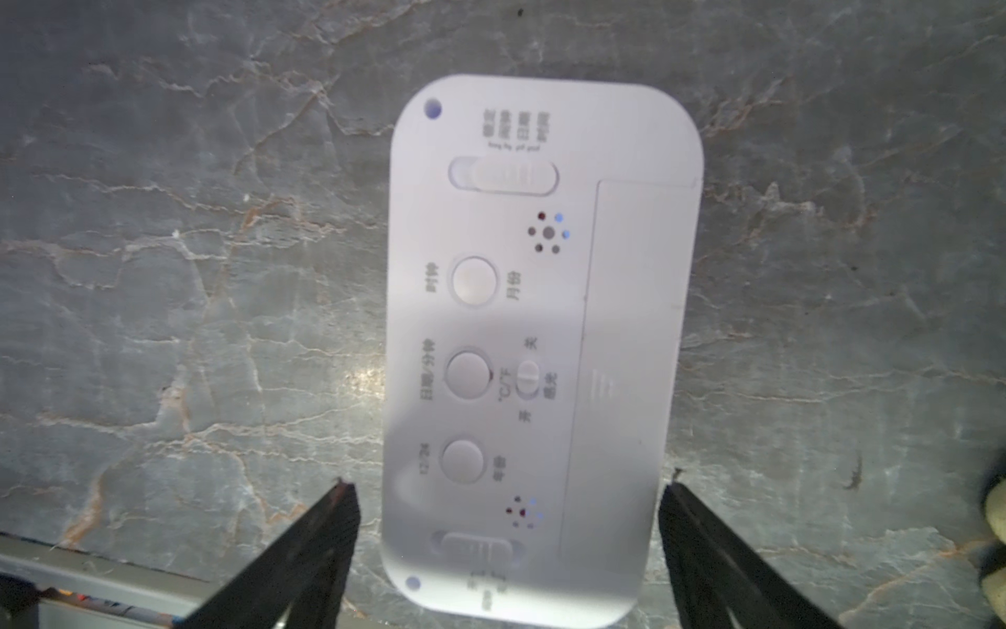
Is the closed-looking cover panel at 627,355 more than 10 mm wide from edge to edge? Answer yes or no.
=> Yes.
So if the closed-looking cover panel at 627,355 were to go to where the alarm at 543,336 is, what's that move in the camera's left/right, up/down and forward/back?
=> 21 mm left, 4 mm up, 1 mm forward.
